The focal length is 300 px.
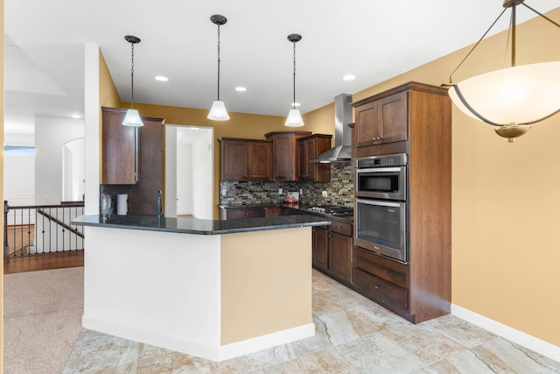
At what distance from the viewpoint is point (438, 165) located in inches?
122

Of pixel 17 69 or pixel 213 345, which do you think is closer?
pixel 213 345

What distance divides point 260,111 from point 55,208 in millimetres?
4193

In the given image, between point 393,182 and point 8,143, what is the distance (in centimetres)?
1074

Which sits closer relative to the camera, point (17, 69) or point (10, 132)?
point (17, 69)

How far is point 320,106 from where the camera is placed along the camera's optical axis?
18.0 feet

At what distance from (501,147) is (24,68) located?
6.25m

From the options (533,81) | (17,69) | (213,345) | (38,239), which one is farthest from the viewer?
(38,239)

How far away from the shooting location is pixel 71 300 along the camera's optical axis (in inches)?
137

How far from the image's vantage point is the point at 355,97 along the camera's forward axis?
15.2ft

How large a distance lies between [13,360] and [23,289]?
6.14 feet

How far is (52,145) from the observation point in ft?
22.0

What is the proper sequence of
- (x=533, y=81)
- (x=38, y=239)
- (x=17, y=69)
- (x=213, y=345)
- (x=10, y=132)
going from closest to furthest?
(x=533, y=81) → (x=213, y=345) → (x=17, y=69) → (x=38, y=239) → (x=10, y=132)

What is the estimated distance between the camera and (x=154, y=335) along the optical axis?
2525 mm

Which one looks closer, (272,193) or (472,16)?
(472,16)

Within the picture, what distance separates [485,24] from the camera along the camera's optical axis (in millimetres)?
2602

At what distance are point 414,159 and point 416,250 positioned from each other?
0.88 meters

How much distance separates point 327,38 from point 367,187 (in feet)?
5.35

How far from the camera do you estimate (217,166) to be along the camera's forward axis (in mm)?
5746

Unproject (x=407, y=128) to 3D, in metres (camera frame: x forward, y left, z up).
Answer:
(2.94, -1.24, 0.57)

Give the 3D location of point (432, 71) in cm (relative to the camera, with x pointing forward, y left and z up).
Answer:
(338, -171, 130)

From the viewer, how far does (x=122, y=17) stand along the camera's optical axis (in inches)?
100

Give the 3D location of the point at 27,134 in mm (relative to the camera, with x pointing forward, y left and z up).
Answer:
(9016, 7561, 1572)
